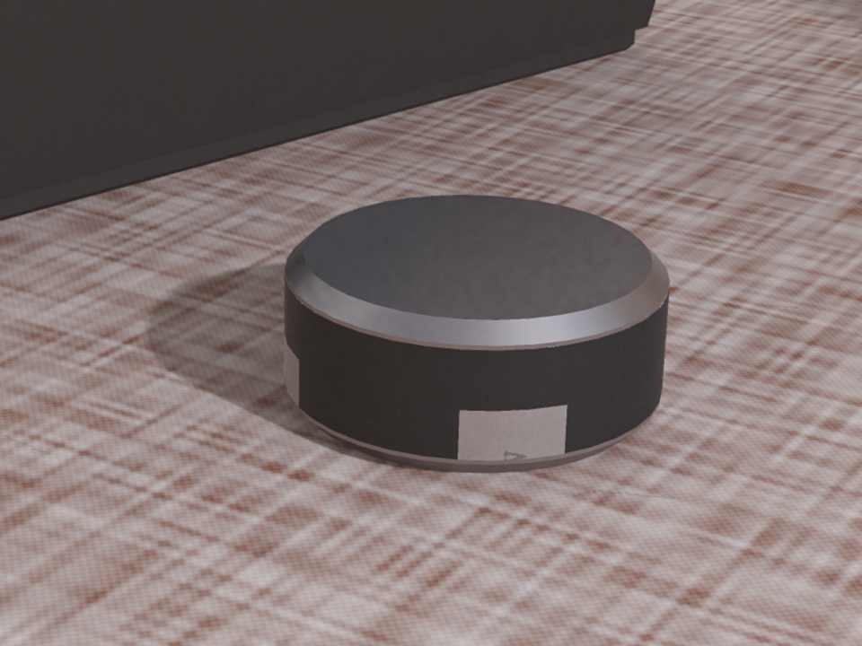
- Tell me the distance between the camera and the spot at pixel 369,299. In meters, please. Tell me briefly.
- Maybe 0.461m.
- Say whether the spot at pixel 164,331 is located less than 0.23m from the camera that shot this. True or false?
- False.
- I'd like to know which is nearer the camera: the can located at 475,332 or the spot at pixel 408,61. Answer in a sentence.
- That's the can located at 475,332.
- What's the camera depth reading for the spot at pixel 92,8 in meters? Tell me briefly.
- 0.578m from the camera.
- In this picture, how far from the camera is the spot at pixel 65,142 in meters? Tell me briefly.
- Estimated at 0.599m.
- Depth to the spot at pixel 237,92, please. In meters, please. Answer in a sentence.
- The depth is 0.637m.
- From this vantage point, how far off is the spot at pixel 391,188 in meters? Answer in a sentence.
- Its depth is about 0.632m.
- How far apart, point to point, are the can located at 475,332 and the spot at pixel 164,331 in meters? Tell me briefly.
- 0.109m
